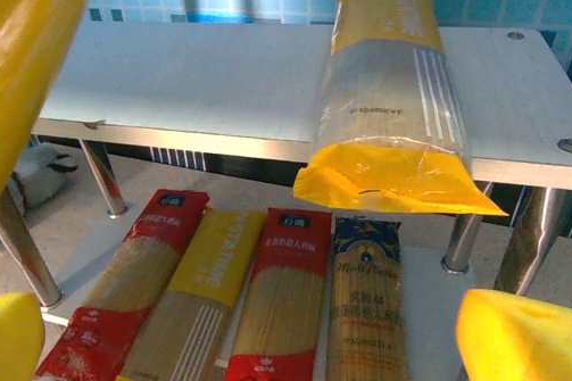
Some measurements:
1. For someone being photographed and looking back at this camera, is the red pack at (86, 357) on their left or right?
right
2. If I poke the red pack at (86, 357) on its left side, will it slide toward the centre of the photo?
yes
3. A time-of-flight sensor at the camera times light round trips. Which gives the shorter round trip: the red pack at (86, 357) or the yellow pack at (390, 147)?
the yellow pack
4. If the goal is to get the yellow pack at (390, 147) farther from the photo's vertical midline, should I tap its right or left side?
left
